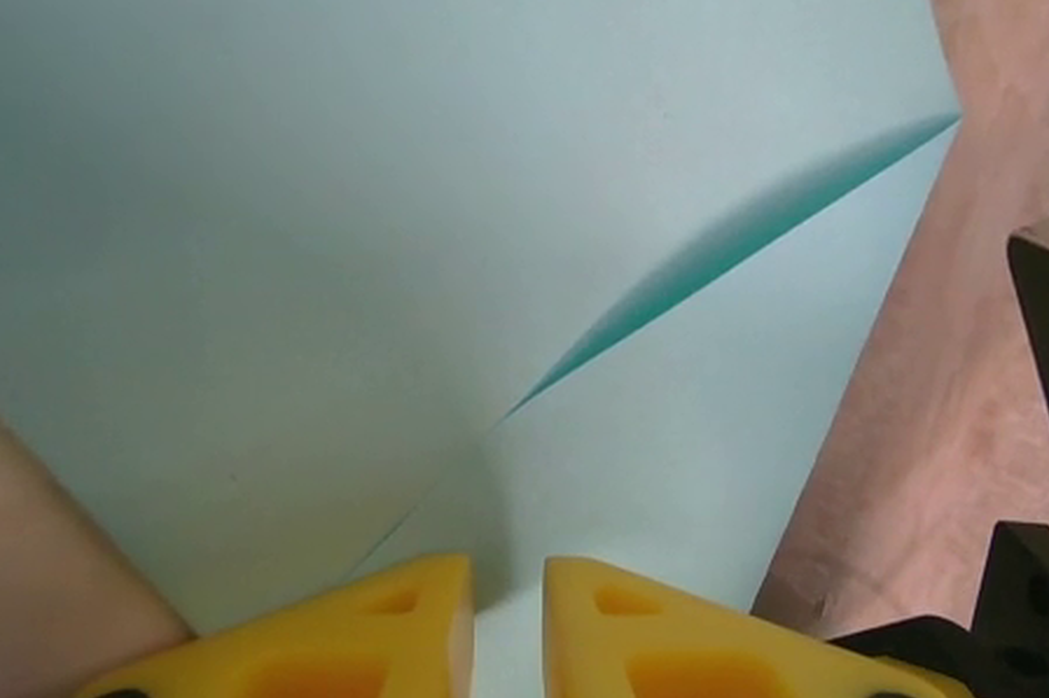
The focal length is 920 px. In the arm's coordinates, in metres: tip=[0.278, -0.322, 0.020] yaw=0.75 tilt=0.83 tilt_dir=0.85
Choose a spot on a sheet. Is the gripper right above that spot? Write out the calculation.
Sheet: at (351, 115)
Where the gripper would land: (479, 580)
Error right in the picture ≈ -0.012 m
Error up in the picture ≈ 0.051 m
Picture right, in the arm's axes = (cos(yaw), sin(yaw)) = (cos(0.75), sin(0.75)) = (0.732, 0.682)
Picture up, in the arm's axes = (-sin(yaw), cos(yaw)) = (-0.682, 0.732)
Move = error right × picture right + error up × picture up = -0.012 × (0.732, 0.682) + 0.051 × (-0.682, 0.732) = (-0.044, 0.029) m
Target = tip + move = (0.278, -0.322) + (-0.044, 0.029) = (0.234, -0.293) m
Distance to move = √((-0.044)² + 0.029²) = 0.053 m
Lined up (within 0.02 m)? 0.053 ≥ 0.02, so no
